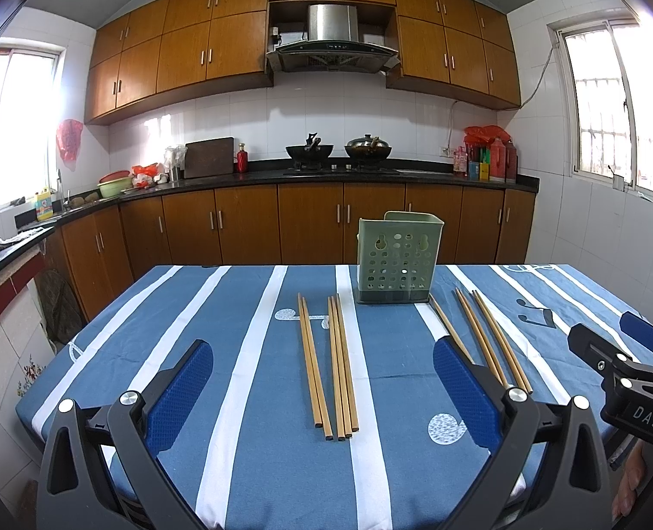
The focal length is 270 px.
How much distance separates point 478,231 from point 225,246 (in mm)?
1695

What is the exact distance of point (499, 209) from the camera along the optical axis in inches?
62.32

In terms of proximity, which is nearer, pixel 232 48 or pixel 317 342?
pixel 317 342

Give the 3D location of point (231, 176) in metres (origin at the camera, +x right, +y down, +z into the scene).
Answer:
(-0.644, -0.604, 1.661)

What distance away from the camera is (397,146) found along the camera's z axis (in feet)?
6.303

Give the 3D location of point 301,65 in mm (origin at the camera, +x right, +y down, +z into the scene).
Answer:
(-175, -1438, 1508)

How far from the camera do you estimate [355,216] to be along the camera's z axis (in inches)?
60.95

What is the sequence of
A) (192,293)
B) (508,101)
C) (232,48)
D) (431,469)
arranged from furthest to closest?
(508,101) > (232,48) > (192,293) > (431,469)

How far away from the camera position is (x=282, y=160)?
190.1cm

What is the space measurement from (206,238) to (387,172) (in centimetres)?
120.8

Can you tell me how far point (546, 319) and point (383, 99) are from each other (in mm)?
1999

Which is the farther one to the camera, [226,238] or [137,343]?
[226,238]

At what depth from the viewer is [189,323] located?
0.371 metres

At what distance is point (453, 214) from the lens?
1.580 meters

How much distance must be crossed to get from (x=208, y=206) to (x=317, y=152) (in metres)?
0.744

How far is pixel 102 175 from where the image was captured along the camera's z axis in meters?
1.664

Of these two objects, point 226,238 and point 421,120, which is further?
point 421,120

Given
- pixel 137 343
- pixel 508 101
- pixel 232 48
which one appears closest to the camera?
pixel 137 343

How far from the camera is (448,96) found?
172.6cm

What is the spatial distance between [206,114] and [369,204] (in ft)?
4.851

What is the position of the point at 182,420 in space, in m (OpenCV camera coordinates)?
(-0.053, 0.058, 0.075)

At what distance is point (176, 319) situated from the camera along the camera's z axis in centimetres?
37.7

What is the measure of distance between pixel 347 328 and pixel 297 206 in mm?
1217
